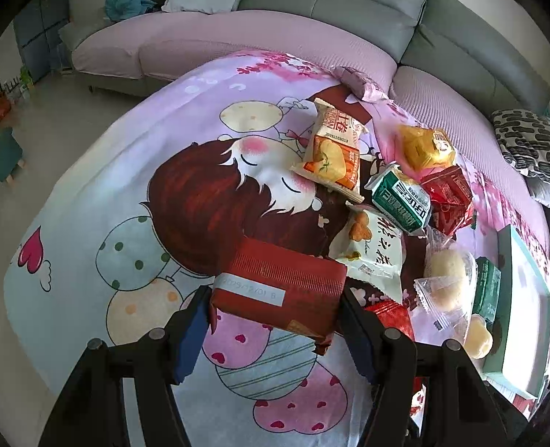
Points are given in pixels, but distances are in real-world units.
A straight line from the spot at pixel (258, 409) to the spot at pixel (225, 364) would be 4.0cm long.
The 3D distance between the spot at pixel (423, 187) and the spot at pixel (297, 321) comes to 19.5cm.
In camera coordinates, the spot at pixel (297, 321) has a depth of 9.7cm.
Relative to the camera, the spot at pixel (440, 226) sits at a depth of 20.1cm.
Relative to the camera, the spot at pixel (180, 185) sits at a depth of 17.3cm.
